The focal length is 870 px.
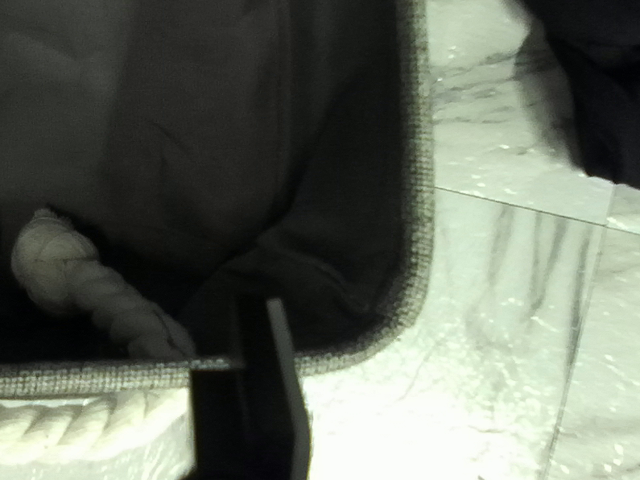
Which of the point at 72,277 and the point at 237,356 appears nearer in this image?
the point at 237,356

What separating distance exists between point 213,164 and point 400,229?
11.9 centimetres

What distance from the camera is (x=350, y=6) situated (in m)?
0.280

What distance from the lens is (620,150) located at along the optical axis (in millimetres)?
370

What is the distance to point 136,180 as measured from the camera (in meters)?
0.319

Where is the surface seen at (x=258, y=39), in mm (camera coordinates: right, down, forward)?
(-24, -74, 334)

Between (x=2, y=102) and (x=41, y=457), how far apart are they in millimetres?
142

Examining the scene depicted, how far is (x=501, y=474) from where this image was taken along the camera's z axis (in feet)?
1.243

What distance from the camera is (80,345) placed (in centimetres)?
27.9

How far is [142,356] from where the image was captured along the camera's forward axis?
0.238 meters

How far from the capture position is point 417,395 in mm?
365

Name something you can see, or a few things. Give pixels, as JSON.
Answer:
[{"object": "white rope handle", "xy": [41, 431]}]

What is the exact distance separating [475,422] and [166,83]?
188 millimetres

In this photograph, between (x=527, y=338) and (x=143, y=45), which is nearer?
(x=143, y=45)

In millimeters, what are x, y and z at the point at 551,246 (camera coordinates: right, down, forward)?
(94, 4, 385)

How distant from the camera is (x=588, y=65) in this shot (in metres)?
0.364

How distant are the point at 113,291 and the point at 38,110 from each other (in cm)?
8.2

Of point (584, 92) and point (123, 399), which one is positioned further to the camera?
point (584, 92)
